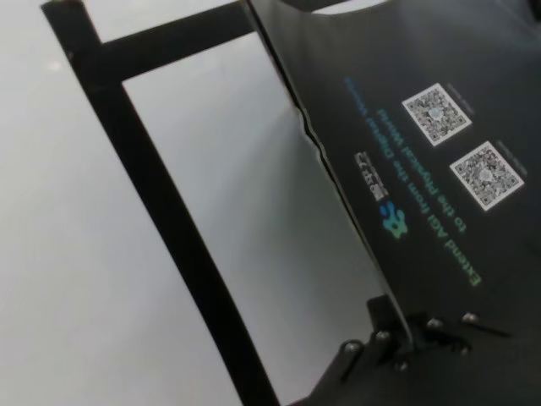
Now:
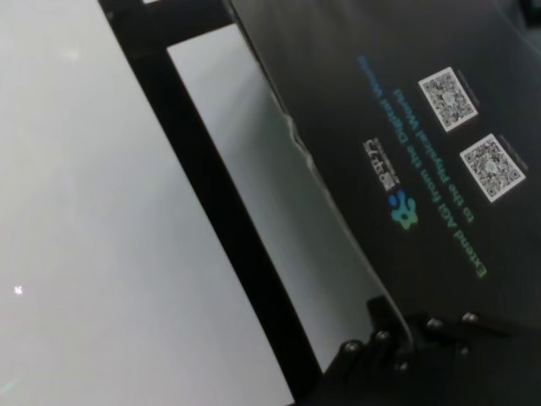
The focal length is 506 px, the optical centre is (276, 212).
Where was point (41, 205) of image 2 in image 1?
[8, 225]
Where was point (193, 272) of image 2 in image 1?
[145, 282]
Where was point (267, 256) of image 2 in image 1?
[213, 266]
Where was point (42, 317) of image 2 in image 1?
[9, 322]
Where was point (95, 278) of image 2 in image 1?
[56, 288]
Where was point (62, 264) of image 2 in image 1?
[26, 276]
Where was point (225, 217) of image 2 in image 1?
[175, 233]
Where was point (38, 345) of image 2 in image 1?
[5, 347]
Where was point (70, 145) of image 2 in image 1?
[34, 171]
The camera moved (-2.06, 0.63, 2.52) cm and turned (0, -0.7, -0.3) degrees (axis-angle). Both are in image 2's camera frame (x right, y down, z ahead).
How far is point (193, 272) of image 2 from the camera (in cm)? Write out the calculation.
Same point in image 1: (145, 282)
Lens distortion: small
Corrected for the turn = (145, 282) rotated by (0, 0.7, 0.3) degrees = (151, 281)
Shift in x = 151 - 193 = -42 px
Pixels from centre = 151 - 276 = -125 px
Depth = (focal length · move right - pixels from centre · move ahead) / shift = (506 · (-2.06) - (-125) · 2.52) / (-42) = (-1042.36 - (-315)) / (-42) = -727.36 / (-42) = 17.3 cm
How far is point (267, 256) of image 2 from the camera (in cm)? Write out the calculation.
Same point in image 1: (213, 266)
Lens distortion: small
Corrected for the turn = (213, 266) rotated by (0, 0.7, 0.3) degrees = (219, 266)
Shift in x = 219 - 267 = -48 px
Pixels from centre = 219 - 276 = -57 px
Depth = (focal length · move right - pixels from centre · move ahead) / shift = (506 · (-2.06) - (-57) · 2.52) / (-48) = (-1042.36 - (-143.64)) / (-48) = -898.72 / (-48) = 18.7 cm
